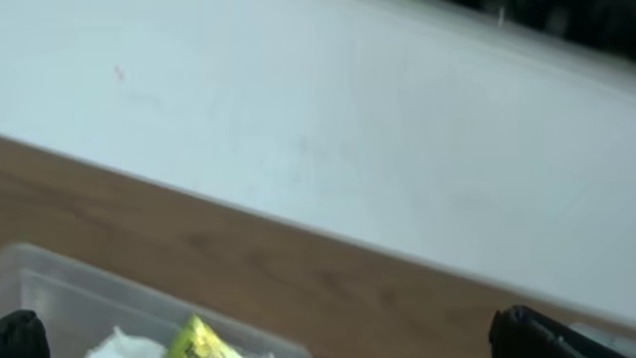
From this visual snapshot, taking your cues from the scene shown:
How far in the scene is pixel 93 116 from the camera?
68.5 centimetres

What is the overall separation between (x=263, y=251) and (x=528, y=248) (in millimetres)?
420

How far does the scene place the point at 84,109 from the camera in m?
0.679

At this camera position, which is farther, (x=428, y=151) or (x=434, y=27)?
(x=428, y=151)

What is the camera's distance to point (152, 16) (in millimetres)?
605

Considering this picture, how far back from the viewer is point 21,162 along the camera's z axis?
675 millimetres

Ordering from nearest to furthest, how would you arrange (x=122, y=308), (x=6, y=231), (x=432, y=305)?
(x=122, y=308) < (x=6, y=231) < (x=432, y=305)

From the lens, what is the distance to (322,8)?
0.599 metres

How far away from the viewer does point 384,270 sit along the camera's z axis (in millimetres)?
772

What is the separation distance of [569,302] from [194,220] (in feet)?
2.099

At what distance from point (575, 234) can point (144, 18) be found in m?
0.710

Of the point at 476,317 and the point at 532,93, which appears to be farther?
the point at 476,317

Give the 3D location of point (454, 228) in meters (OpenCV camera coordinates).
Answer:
(0.211, 0.077, 0.778)

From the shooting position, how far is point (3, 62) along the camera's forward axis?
25.21 inches

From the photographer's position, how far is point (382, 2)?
0.600 metres

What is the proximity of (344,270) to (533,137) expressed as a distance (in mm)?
328

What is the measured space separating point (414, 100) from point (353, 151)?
114 mm

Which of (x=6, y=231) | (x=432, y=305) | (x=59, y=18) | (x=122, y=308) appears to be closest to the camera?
(x=122, y=308)

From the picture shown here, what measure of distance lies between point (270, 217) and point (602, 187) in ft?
1.610

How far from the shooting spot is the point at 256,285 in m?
0.651

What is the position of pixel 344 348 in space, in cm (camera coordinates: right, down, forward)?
(3.1, 21.5, 61.8)

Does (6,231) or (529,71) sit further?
(529,71)

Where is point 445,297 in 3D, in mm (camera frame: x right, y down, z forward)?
(196, 184, 773)
